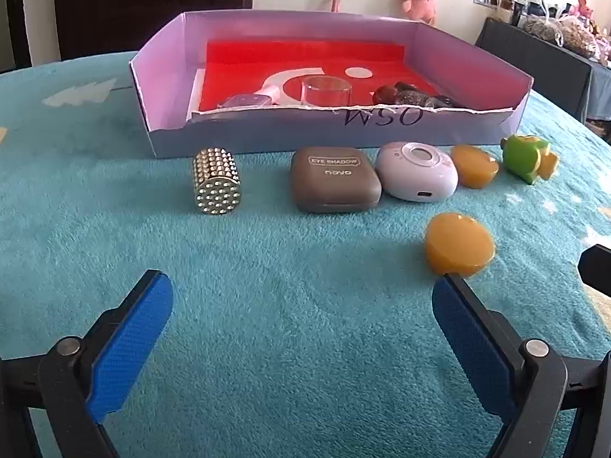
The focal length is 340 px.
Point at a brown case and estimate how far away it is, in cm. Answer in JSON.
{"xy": [329, 178], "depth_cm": 18.1}
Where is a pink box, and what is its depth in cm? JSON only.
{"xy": [491, 88], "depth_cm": 29.3}
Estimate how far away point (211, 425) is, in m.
0.090
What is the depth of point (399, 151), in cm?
19.8
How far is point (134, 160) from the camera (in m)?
0.213
